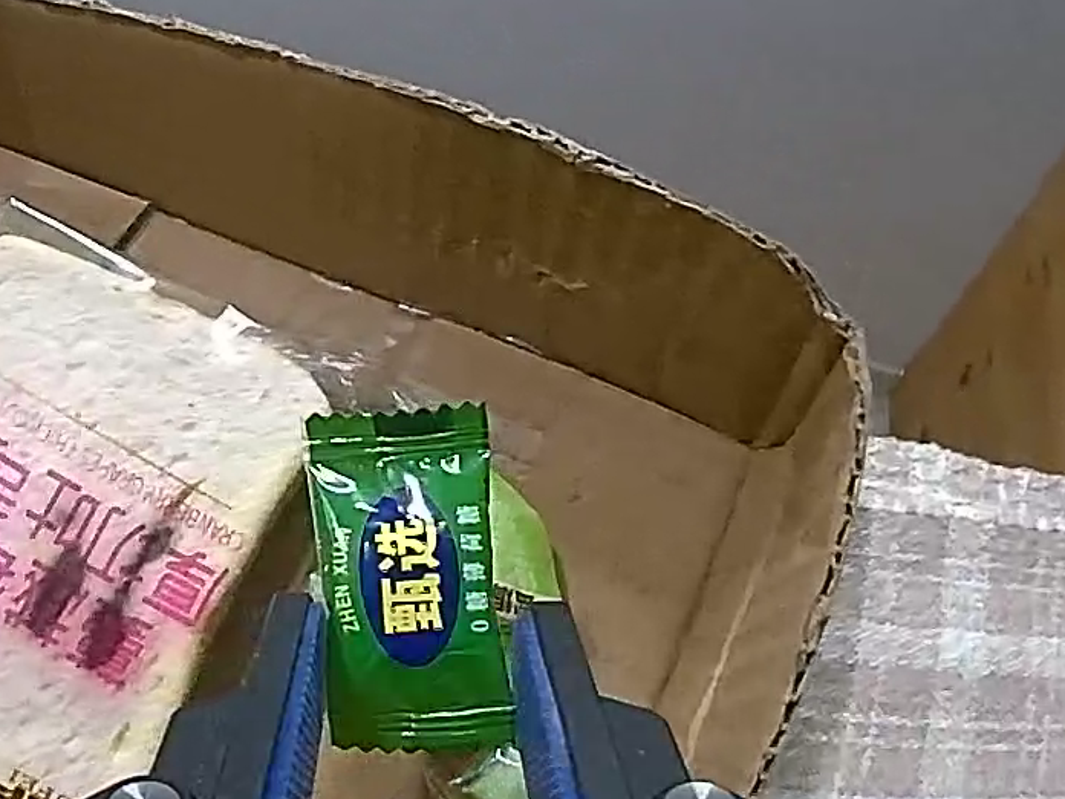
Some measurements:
Question: Say the depth of the cardboard box seen at (x=670, y=377). In metres, please.
Answer: about 0.193 m

Question: Which one is more in the foreground, the plastic-wrapped sliced bread or the small green snack packet seen at (x=398, y=487)?
Answer: the small green snack packet

Question: How long is the small green snack packet seen at (x=398, y=487) physically (metres)?
Answer: about 0.045 m

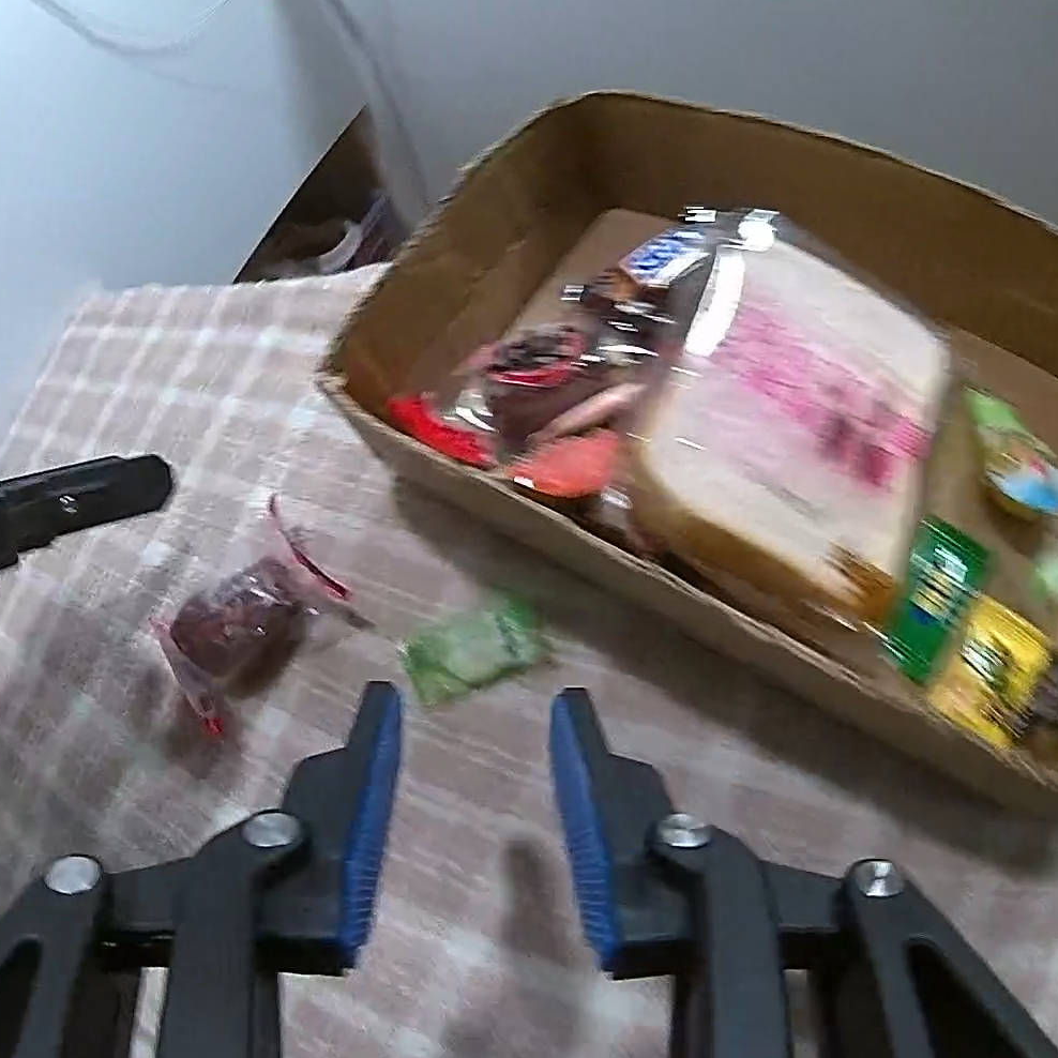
Question: Say the depth of the small green snack packet seen at (x=472, y=651). In metres, please.
Answer: about 0.207 m

